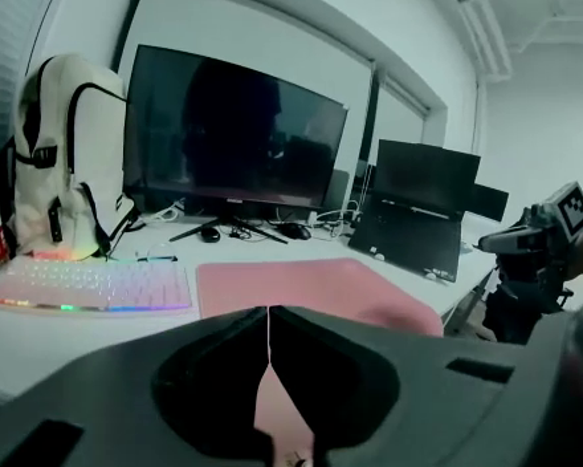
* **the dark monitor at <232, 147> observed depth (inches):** 19
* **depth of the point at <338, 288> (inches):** 17
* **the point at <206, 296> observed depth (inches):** 12
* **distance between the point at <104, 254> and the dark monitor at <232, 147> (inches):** 15
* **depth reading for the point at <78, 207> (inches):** 9
